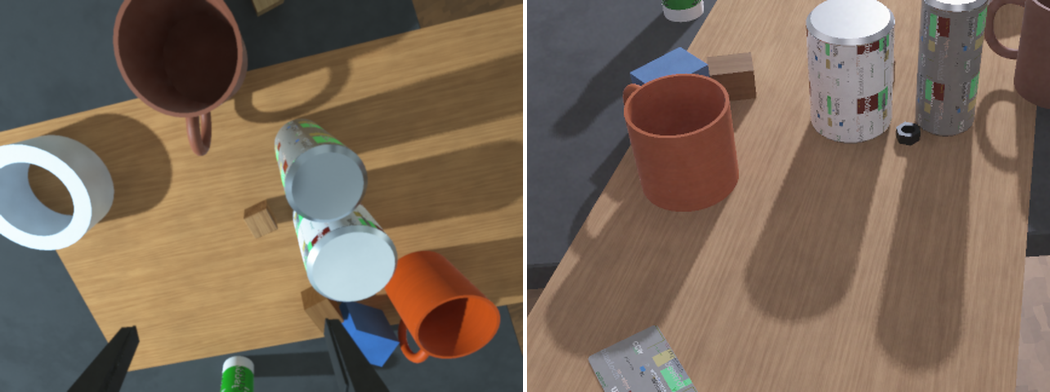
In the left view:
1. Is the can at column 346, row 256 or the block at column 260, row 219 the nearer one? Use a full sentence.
Between the block at column 260, row 219 and the can at column 346, row 256, the nearer to the camera turns out to be the can.
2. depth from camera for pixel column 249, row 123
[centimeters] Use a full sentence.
Pixel column 249, row 123 is at a depth of 30.0 cm.
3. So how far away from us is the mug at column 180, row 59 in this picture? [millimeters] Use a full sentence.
Looking through the camera, the mug at column 180, row 59 is about 274 mm away.
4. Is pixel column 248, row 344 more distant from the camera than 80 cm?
No.
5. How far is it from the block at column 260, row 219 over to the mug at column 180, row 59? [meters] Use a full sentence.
Measured point to point, the block at column 260, row 219 and the mug at column 180, row 59 are 0.173 m apart.
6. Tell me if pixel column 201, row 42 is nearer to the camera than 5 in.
No.
